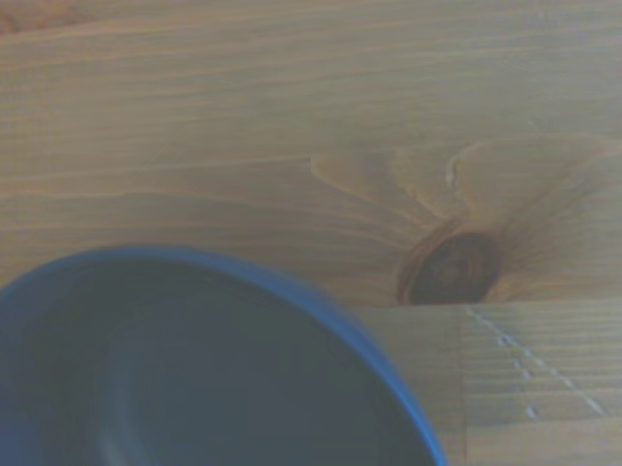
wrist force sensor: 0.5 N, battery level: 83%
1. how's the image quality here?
a bit blurry and dim
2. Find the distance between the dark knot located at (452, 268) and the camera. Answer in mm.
In this image, the depth of the dark knot located at (452, 268) is roughly 178 mm.
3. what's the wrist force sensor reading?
0.5 N
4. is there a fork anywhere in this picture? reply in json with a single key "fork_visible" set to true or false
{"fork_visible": false}
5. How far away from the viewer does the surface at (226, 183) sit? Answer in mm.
From the viewpoint of this photo, the surface at (226, 183) is 189 mm away.
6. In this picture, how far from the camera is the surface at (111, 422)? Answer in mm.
The image puts the surface at (111, 422) at a depth of 197 mm.
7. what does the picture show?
a dark bowl with a blue rim, partly cut off by the frame, on a wooden surface with a dark knot and some pale scratches.
